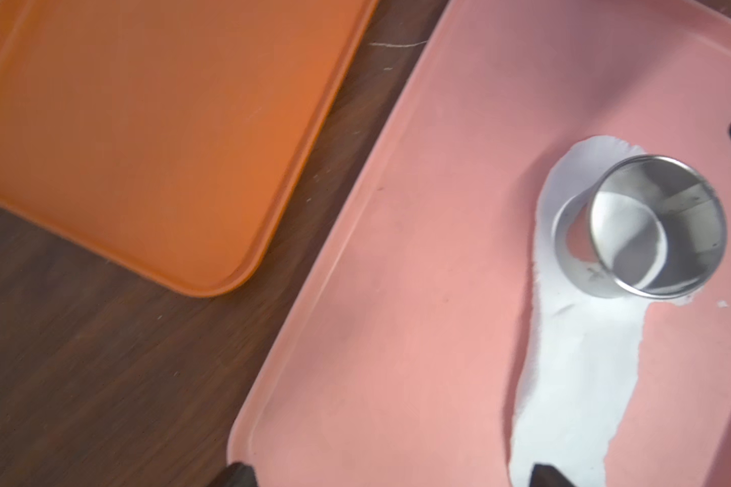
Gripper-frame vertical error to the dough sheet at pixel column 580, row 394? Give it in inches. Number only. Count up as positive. -2.8
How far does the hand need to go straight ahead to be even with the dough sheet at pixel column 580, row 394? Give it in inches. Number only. 3.3
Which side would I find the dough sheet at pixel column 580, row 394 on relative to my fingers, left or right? right
